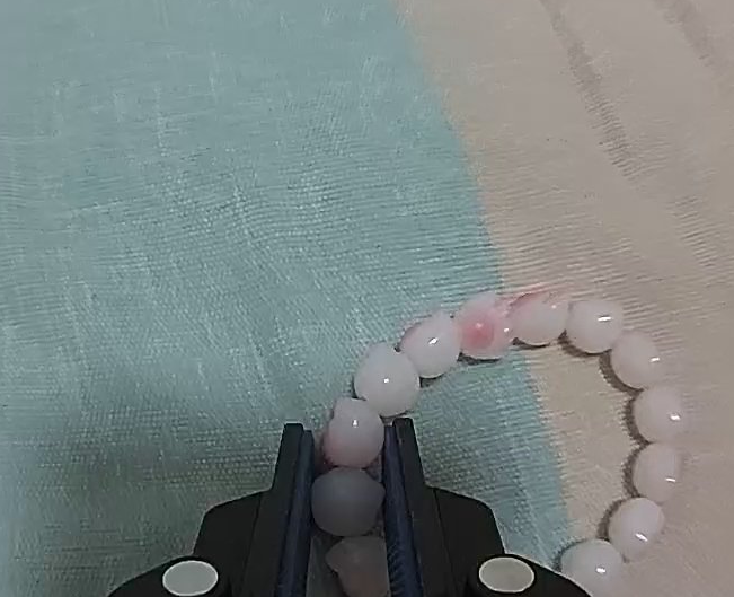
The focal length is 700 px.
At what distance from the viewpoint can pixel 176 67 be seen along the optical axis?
15.7cm

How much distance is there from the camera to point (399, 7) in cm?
17.1

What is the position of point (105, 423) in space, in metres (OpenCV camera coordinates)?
(-0.050, 0.024, 0.125)

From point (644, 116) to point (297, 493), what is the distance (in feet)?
0.422

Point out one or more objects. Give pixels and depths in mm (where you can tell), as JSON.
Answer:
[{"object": "pale pink bead bracelet", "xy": [621, 366]}, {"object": "striped cloth", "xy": [124, 106], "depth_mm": 151}]

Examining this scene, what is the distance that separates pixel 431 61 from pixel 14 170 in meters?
0.103

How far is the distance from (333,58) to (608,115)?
70mm

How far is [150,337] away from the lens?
0.431 feet

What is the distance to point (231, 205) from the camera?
14.4 cm

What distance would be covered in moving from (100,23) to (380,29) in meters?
0.073

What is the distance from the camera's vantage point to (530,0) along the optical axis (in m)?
0.177

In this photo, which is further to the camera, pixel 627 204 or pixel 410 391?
pixel 627 204

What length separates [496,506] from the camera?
12.5 cm

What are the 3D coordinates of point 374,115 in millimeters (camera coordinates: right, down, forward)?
(2, -42, 156)

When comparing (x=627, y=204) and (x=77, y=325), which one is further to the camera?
(x=627, y=204)

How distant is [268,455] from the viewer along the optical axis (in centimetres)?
12.6

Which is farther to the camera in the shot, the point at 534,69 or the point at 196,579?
the point at 534,69

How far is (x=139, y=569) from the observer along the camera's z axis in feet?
0.378
